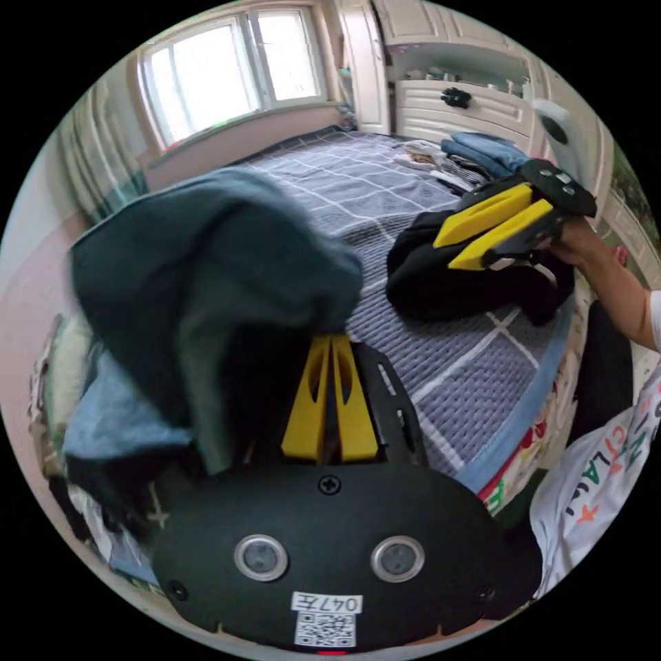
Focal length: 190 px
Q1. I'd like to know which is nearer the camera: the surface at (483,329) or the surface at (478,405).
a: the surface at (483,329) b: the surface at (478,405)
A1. b: the surface at (478,405)

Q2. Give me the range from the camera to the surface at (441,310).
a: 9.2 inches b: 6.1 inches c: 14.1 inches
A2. a: 9.2 inches

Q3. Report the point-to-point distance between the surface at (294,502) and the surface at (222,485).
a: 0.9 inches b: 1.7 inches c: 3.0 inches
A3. a: 0.9 inches

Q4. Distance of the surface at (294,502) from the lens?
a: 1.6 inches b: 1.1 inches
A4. a: 1.6 inches

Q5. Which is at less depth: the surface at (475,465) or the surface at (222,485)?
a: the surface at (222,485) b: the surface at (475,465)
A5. a: the surface at (222,485)

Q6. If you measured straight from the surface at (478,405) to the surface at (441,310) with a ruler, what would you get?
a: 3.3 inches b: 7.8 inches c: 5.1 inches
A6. c: 5.1 inches

